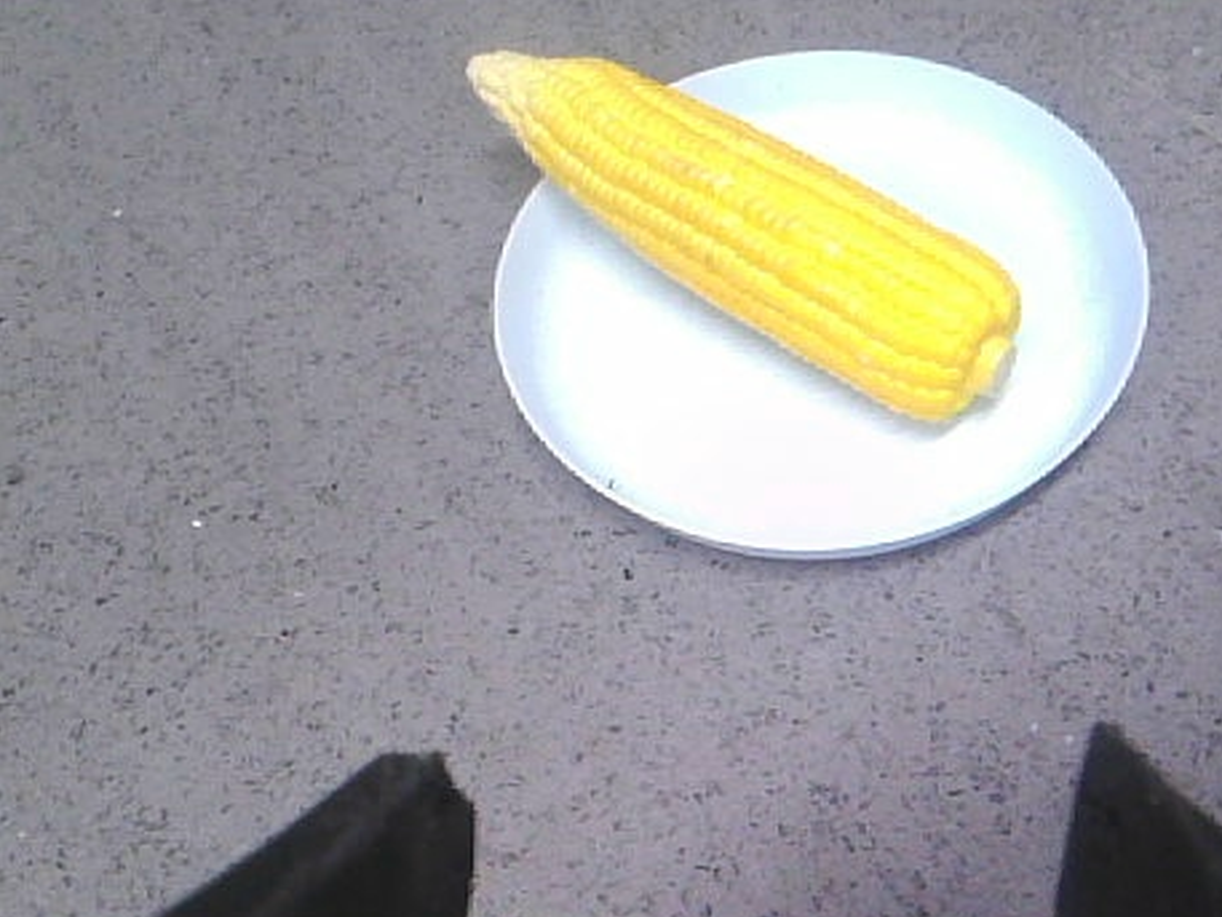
Question: Is the corn located at (857, 284) narrower than 3 in or not?
1) No
2) Yes
Answer: 2)

Question: Pick down or up: on screen, which way is the corn located at (857, 284) from the plate located at (696, 423)?
1) down
2) up
Answer: 2)

Question: Without touching the camera, which way should the corn located at (857, 284) be moved sideways so that it's centred horizontally in the frame?
1) left
2) right
Answer: 1)

